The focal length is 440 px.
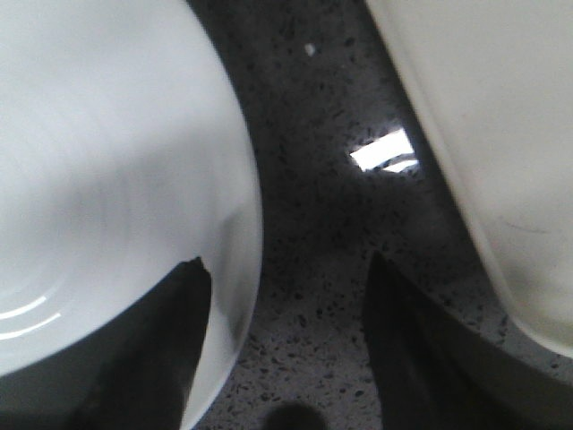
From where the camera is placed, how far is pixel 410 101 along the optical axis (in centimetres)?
12.0

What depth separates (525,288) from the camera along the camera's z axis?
0.13m

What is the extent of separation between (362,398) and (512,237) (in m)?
0.07

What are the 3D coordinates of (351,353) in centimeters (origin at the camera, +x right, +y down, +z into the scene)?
(2.0, 5.0, 13.9)

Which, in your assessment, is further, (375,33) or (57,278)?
(57,278)

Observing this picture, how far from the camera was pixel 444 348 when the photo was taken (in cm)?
7.9

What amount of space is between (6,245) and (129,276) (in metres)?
0.04

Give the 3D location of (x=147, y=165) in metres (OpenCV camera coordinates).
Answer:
(-0.041, -0.009, 0.130)

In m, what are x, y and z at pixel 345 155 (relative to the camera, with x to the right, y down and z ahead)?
(0.017, -0.011, 0.125)

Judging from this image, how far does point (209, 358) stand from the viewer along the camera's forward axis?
0.14m

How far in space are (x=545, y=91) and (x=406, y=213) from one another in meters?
0.05

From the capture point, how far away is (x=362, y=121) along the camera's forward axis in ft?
0.40

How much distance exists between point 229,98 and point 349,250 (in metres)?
0.06

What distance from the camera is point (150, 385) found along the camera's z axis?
0.08 metres

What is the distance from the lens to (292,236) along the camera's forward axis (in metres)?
0.13

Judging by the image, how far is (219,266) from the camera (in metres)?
0.13

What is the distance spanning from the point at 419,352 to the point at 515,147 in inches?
2.57

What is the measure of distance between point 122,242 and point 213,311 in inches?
1.38

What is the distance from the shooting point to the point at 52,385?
0.07 m
